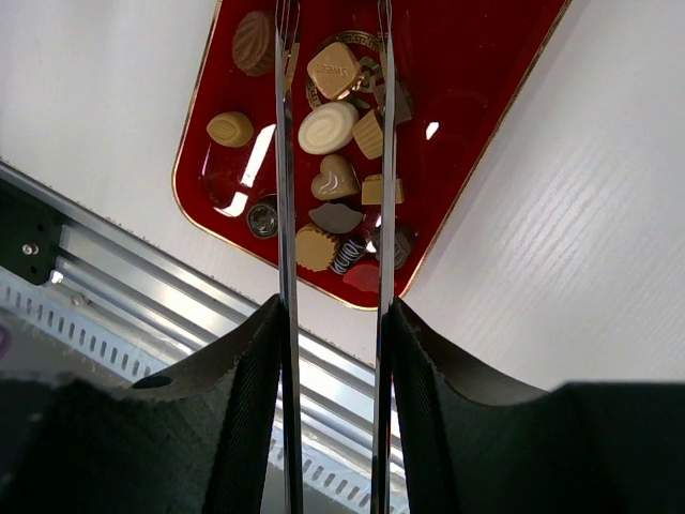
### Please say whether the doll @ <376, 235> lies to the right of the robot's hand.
Not in this picture

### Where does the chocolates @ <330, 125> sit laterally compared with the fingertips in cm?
Left: 0.6 cm

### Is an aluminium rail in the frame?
Yes

